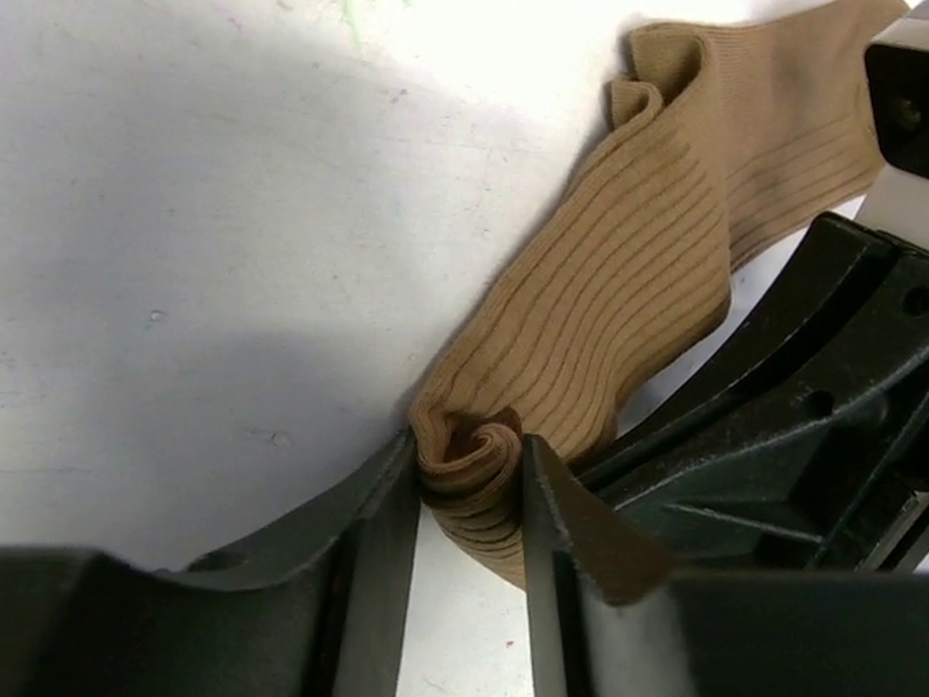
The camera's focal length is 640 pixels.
- Where is the sock left-right relative to the gripper fingers, and how far? Answer in centimeters. Round it.
= right 9
- distance from camera to the sock? Answer in centimeters. Round it.
= 21
